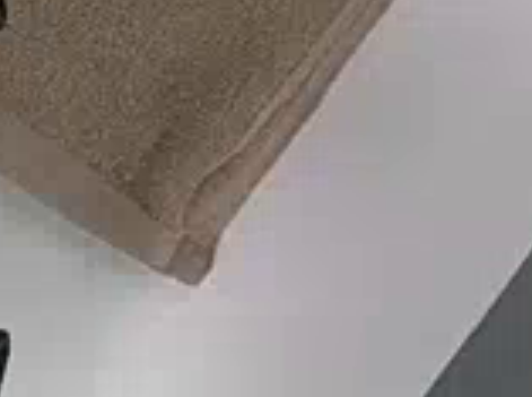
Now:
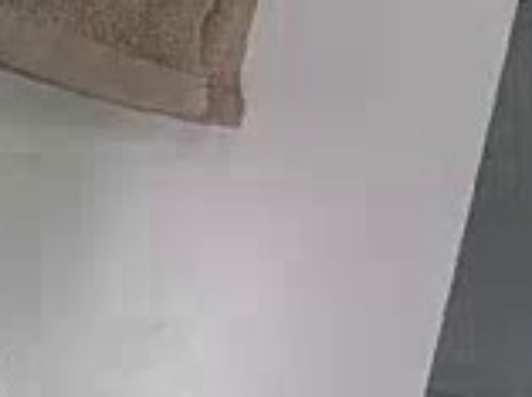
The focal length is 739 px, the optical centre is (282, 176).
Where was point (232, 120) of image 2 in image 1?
[192, 279]
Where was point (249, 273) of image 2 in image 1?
out of view
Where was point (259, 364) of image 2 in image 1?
out of view
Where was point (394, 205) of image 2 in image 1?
out of view
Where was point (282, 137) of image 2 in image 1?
[242, 306]
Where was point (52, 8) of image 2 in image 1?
[58, 123]
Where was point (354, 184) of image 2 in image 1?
[295, 372]
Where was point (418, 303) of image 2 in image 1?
out of view
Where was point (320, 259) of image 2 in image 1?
out of view
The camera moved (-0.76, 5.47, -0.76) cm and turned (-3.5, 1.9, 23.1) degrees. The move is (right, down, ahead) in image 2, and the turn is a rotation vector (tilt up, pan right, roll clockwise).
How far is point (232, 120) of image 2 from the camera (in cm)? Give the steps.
Match in image 1: (192, 279)
Lens distortion: small
Corrected for the turn = (192, 279) rotated by (3.5, -1.9, -23.1) degrees = (207, 267)
Disparity in y = 267 - 120 = 147 px
Pixels from centre = 267 - 176 = 91 px
Depth = (focal length × move down - pixels from centre × move ahead) / disparity = (739 × 5.47 - 91 × (-0.76)) / 147 = (4042.33 - (-69.16)) / 147 = 4111.49 / 147 = 28.0 cm
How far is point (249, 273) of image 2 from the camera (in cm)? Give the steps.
Match in image 1: out of view, so can't triangulate
Depth by eye ≈ 30.4 cm
